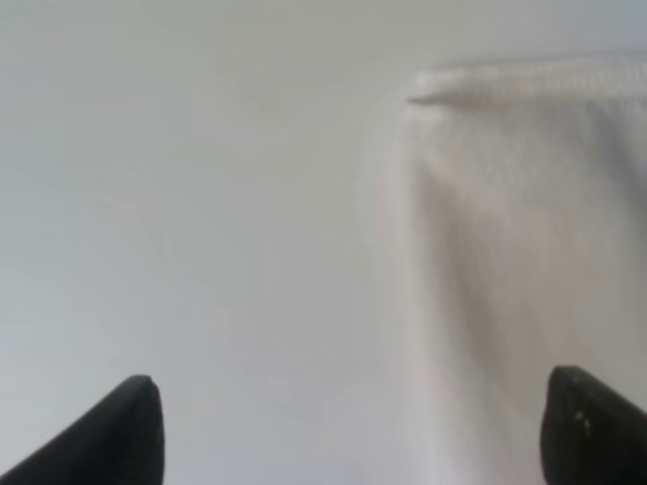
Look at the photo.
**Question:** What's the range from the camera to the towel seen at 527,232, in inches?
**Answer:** 9.0 inches.

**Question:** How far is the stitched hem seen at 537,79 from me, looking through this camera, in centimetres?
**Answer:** 23.7 centimetres.

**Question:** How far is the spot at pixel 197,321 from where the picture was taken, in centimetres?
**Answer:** 24.1 centimetres.

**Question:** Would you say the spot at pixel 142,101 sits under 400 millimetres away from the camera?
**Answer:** Yes.

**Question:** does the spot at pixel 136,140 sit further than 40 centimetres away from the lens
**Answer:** No.

